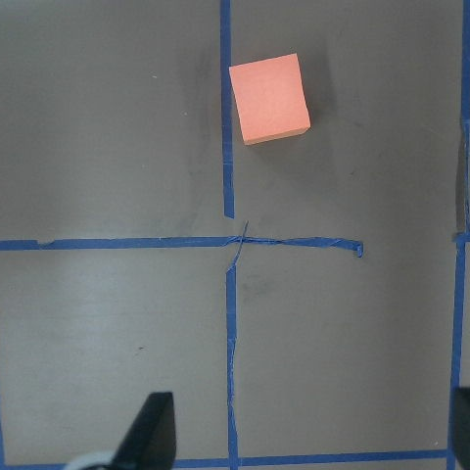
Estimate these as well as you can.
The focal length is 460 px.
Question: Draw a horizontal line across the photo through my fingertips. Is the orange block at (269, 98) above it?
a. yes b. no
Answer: a

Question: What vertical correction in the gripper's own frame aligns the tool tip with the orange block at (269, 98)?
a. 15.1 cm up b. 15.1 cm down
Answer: a

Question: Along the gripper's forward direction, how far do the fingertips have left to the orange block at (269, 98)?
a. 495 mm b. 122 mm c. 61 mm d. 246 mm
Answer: d

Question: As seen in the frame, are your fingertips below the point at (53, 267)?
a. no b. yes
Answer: b

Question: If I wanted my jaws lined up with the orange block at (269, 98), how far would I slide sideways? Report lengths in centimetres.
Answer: 2.0 cm to the left

